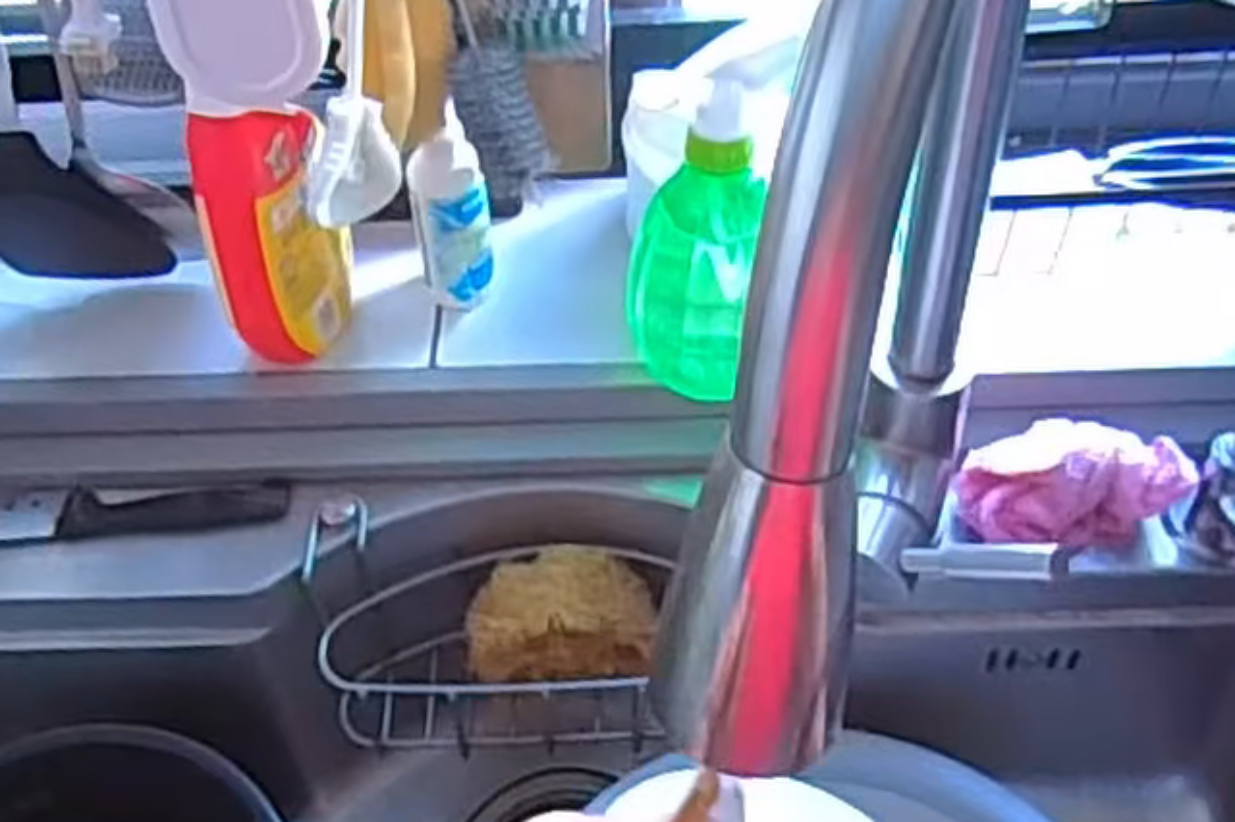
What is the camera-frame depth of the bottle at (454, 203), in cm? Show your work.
Edge pixels: (445, 105), (487, 290)
Actual span across the line of sight: about 10.1 cm
Span in the image = sqrt((487 - 445)^2 + (290 - 105)^2) = 190 px
Focal length: about 1270 px
Distance = focal length * actual span / span in the image = 1270 * 10.1 / 190 = 67.5 cm
